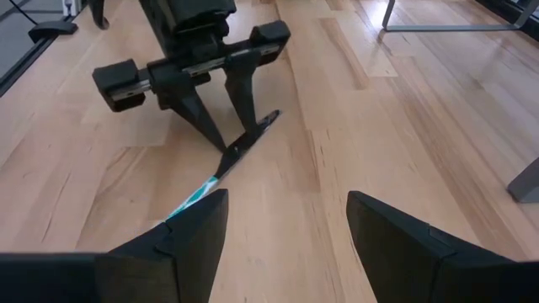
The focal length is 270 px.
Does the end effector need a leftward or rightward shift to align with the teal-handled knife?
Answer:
left
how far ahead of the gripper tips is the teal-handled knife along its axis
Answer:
15 cm
